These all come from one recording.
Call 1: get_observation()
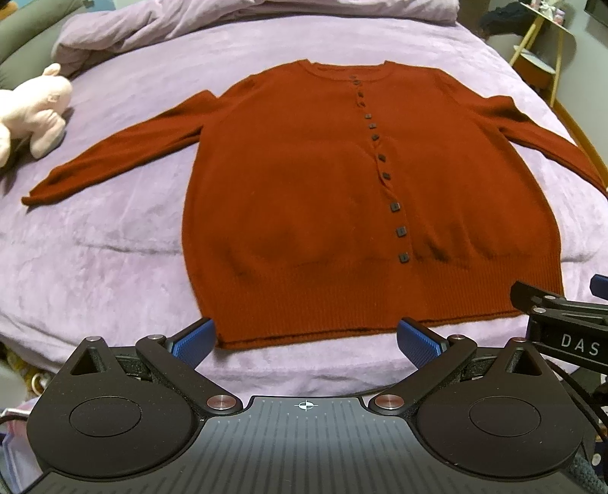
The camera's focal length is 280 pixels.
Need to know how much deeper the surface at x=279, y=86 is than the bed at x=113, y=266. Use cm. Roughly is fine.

14 cm

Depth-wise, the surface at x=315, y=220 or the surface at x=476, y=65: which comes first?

the surface at x=315, y=220

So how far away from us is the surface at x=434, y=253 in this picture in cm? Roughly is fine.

28 cm

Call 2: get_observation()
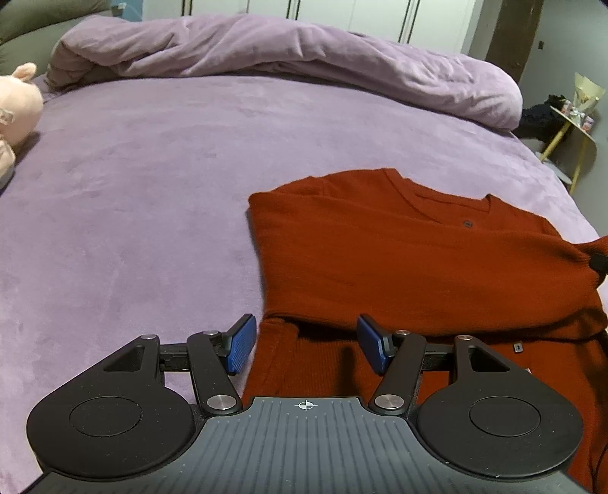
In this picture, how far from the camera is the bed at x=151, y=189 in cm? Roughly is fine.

28 cm

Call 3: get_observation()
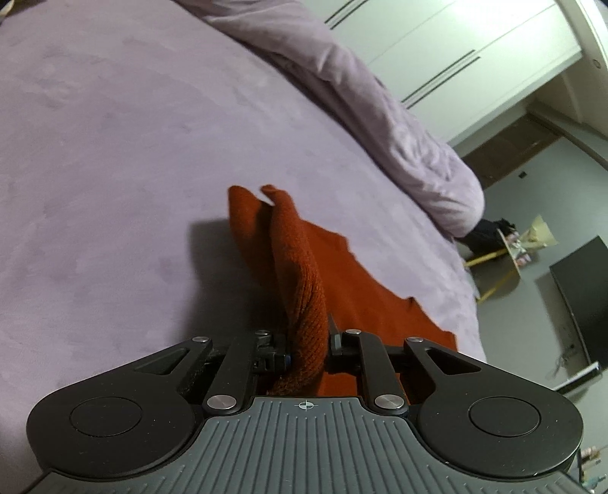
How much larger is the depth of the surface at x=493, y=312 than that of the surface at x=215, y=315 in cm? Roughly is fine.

160 cm

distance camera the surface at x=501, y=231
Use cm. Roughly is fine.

178 cm

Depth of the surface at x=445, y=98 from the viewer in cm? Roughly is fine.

165 cm

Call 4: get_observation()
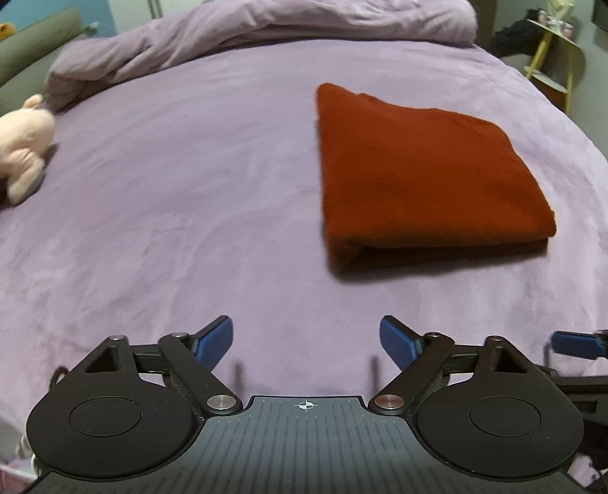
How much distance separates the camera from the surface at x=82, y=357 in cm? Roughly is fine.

19 cm

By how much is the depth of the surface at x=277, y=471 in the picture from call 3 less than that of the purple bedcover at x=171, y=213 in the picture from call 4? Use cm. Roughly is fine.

24 cm

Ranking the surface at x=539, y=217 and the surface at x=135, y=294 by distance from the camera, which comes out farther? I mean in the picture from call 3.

the surface at x=539, y=217

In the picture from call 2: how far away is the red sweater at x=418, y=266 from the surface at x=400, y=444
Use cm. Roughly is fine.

19 cm

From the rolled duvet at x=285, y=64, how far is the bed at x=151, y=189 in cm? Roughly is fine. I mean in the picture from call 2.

58 cm

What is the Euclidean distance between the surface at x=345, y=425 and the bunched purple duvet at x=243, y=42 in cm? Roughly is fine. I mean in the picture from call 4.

97 cm

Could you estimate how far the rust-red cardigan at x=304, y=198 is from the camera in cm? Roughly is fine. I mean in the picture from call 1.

31 cm

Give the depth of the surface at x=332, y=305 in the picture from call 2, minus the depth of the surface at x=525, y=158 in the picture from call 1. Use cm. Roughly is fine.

-16 cm

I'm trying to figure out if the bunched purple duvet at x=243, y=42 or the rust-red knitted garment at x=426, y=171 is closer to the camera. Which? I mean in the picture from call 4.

the rust-red knitted garment

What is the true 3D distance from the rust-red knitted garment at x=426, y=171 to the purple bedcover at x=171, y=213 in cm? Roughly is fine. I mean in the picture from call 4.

26 cm

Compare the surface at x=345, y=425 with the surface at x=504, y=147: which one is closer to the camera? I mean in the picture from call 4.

the surface at x=345, y=425

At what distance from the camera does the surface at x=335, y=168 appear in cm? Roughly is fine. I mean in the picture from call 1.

32 cm

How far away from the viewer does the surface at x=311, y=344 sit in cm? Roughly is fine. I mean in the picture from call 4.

19 cm

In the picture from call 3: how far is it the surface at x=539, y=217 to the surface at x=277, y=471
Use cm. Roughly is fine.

245 cm

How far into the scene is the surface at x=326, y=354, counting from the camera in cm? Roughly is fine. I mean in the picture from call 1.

25 cm

